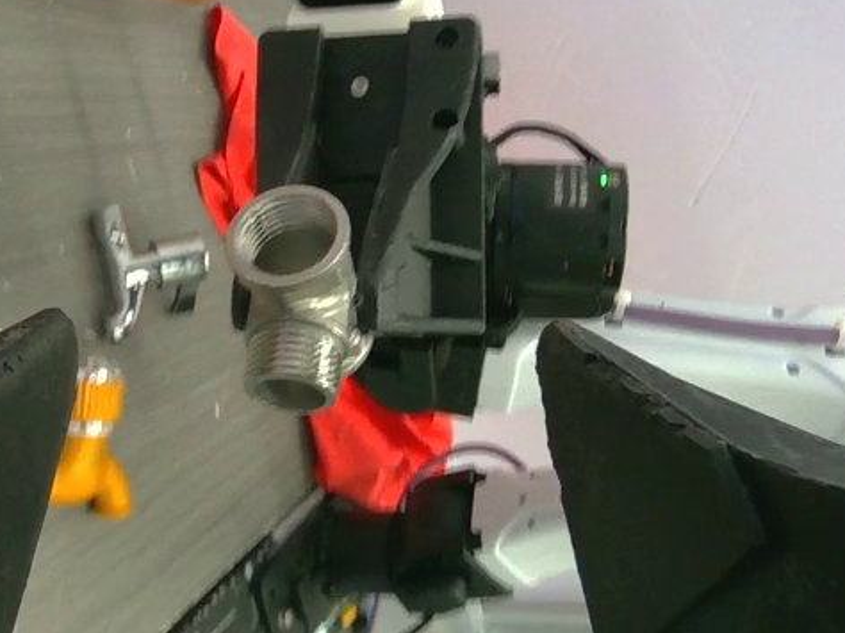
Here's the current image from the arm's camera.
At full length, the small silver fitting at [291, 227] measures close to 4.8 centimeters.
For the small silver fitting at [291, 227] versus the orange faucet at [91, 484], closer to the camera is the small silver fitting.
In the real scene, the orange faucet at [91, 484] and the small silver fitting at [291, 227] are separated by 26.8 centimeters, point to point.
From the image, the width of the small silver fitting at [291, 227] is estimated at 2.2 centimeters.
